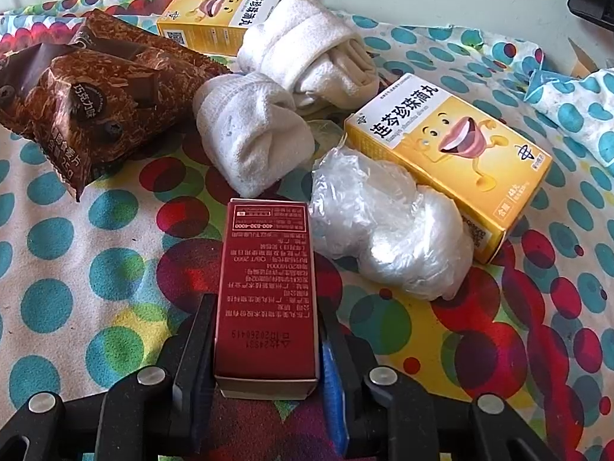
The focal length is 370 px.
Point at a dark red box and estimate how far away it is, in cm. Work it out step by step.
Location: (267, 327)
Opposite edges: (219, 298), (315, 300)
Apparent span = sqrt((315 - 219)^2 + (300 - 298)^2) = 96 px
Actual span: about 2.7 cm
Distance from the camera = focal length * actual span / apparent span = 370 * 2.7 / 96 = 10.4 cm
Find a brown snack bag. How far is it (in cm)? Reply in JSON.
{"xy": [89, 99], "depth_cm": 13.4}
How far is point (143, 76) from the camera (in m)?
0.15
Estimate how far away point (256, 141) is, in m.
0.14
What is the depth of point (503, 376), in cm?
10.5
